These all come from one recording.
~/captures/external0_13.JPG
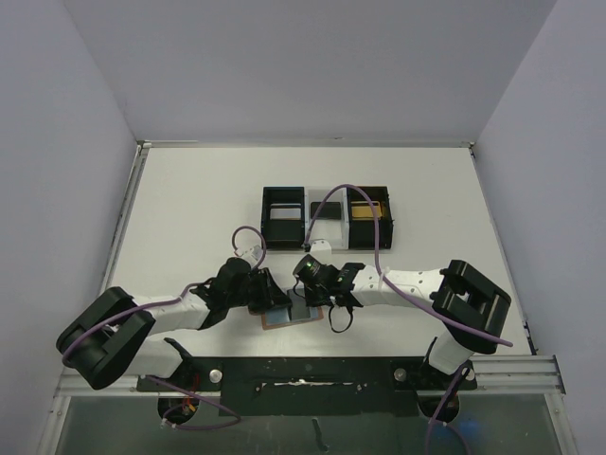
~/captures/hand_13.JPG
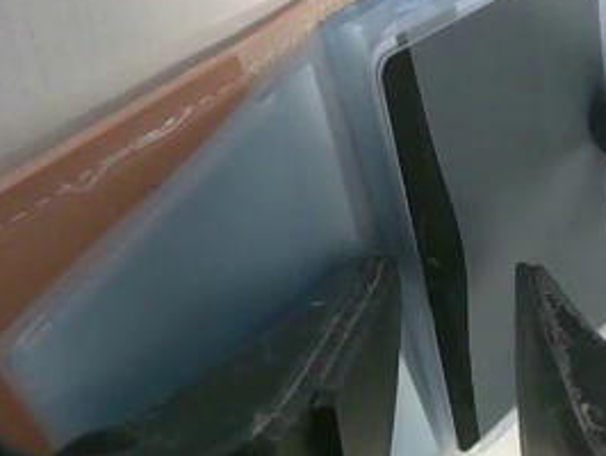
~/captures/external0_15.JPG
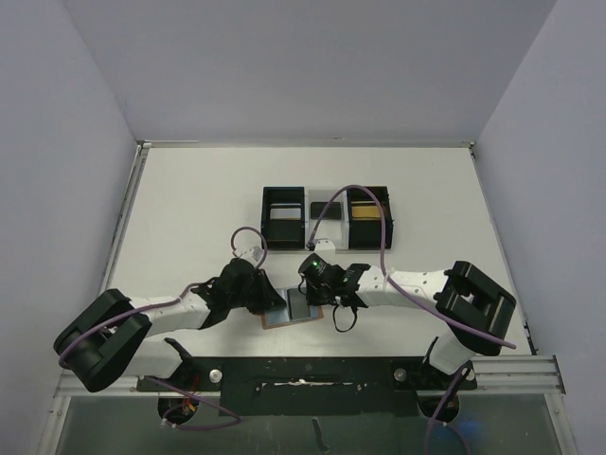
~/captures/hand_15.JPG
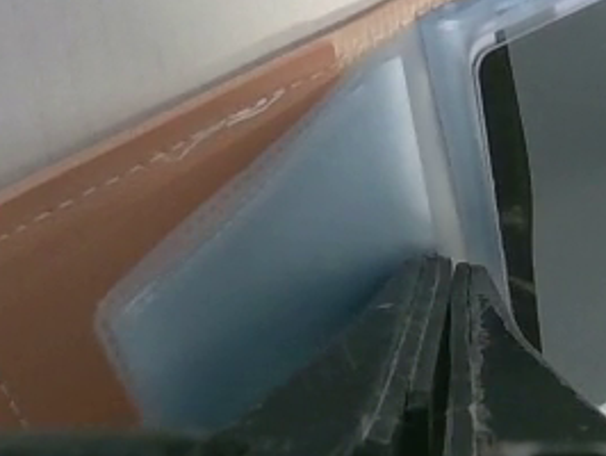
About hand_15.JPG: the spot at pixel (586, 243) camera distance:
163 mm
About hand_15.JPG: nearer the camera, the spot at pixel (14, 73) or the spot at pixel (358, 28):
The spot at pixel (14, 73)
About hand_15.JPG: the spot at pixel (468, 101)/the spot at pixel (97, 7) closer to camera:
The spot at pixel (97, 7)
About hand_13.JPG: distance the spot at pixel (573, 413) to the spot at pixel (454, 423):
104 mm
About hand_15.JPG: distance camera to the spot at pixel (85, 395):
128 mm
